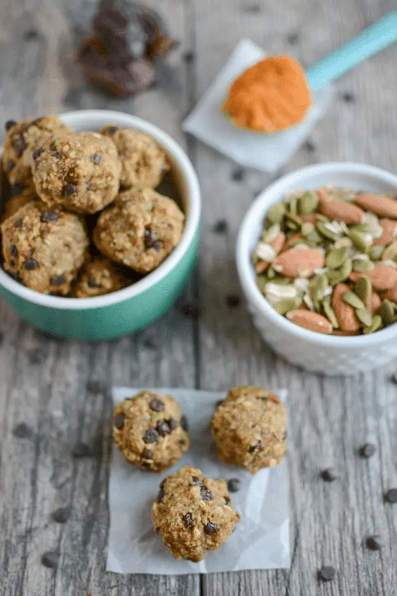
How about the white parchment paper square at (249, 502), does it exceed 5 centimeters across?
Yes
Depth to the white parchment paper square at (249, 502), please. Answer in a sentence.
The image puts the white parchment paper square at (249, 502) at a depth of 49.9 centimeters.
What does the energy ball on parchment at (193, 514) measure across? Answer in a sentence.
The real-world width of the energy ball on parchment at (193, 514) is close to 4.0 centimeters.
